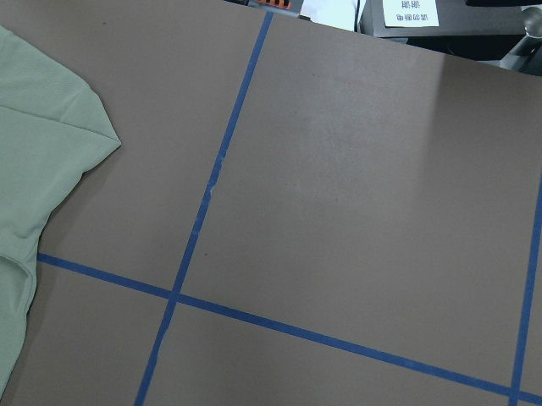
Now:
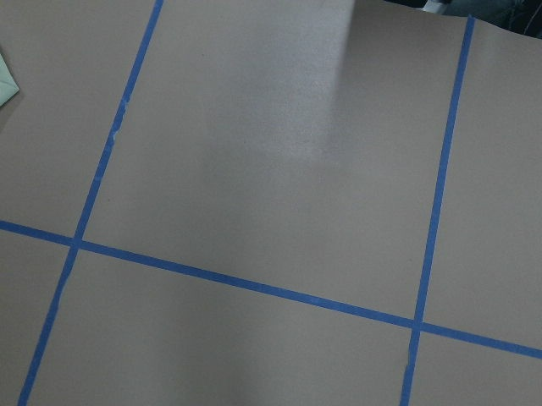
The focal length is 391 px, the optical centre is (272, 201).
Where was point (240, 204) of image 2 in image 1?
[333, 262]
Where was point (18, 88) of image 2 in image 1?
[120, 142]
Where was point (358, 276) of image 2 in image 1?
[453, 340]
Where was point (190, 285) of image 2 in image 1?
[285, 343]
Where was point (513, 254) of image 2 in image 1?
out of view
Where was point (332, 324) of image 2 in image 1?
[428, 389]
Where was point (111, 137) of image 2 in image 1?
[208, 192]
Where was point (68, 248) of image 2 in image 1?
[166, 301]
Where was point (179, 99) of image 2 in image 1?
[272, 155]
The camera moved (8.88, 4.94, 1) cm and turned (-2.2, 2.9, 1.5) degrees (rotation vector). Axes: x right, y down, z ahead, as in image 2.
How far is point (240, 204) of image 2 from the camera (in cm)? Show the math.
Same point in image 1: (333, 262)
Lens distortion: small
Corrected for the turn = (333, 262) rotated by (2.2, -2.9, -1.5) degrees = (314, 245)
Shift in x = 314 - 240 = 74 px
Pixels from centre = 314 - 272 = 42 px
Depth = (focal length * move right - pixels from centre * move ahead) / shift = (391 * 8.88 - 42 * 1) / 74 = (3472.08 - 42) / 74 = 3430.08 / 74 = 46.4 cm
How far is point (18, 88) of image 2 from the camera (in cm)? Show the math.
Same point in image 1: (120, 142)
Lens distortion: small
Corrected for the turn = (120, 142) rotated by (2.2, -2.9, -1.5) degrees = (94, 129)
Shift in x = 94 - 18 = 76 px
Pixels from centre = 94 - 272 = -178 px
Depth = (focal length * move right - pixels from centre * move ahead) / shift = (391 * 8.88 - (-178) * 1) / 76 = (3472.08 - (-178)) / 76 = 3650.08 / 76 = 48.0 cm
